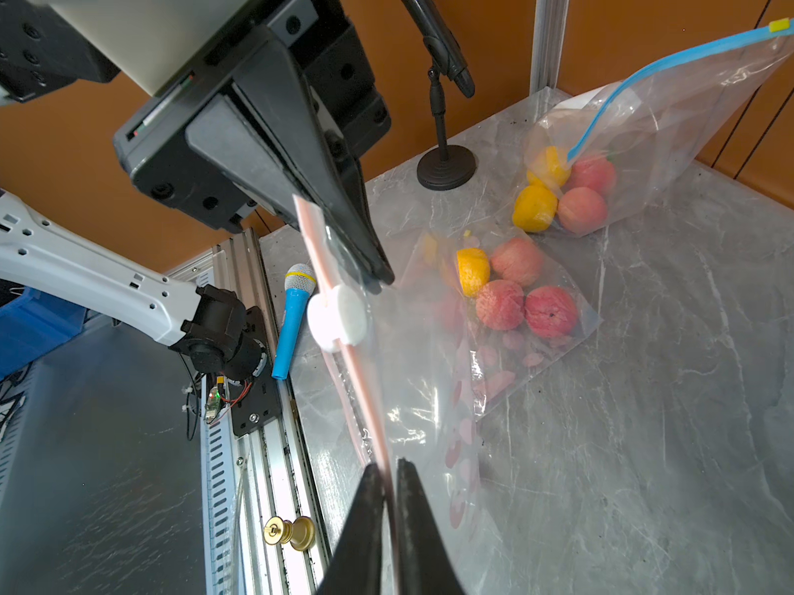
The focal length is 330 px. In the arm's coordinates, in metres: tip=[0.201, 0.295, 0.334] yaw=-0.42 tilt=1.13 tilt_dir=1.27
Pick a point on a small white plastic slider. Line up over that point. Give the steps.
Small white plastic slider: at (335, 308)
Spot straight below the gripper: (391, 481)
Error right in the picture ≈ -0.006 m
Error up in the picture ≈ 0.031 m
Picture right, in the arm's axes = (cos(yaw), sin(yaw)) = (cos(-0.42), sin(-0.42)) = (0.913, -0.408)
Picture up, in the arm's axes = (-sin(yaw), cos(yaw)) = (0.408, 0.913)
Move = error right × picture right + error up × picture up = -0.006 × (0.913, -0.408) + 0.031 × (0.408, 0.913) = (0.007, 0.031) m
Goal = tip + move = (0.201, 0.295) + (0.007, 0.031) = (0.208, 0.326) m
Length of the move = √(0.007² + 0.031²) = 0.032 m
Lined up before moving (within 0.02 m)? 0.032 ≥ 0.02, so no
